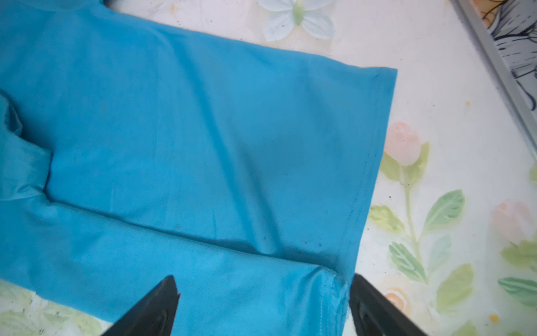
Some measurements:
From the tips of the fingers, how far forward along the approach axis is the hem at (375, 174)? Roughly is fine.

13 centimetres

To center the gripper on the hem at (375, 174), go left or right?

right

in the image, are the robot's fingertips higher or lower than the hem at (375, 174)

lower

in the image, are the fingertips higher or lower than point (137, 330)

higher

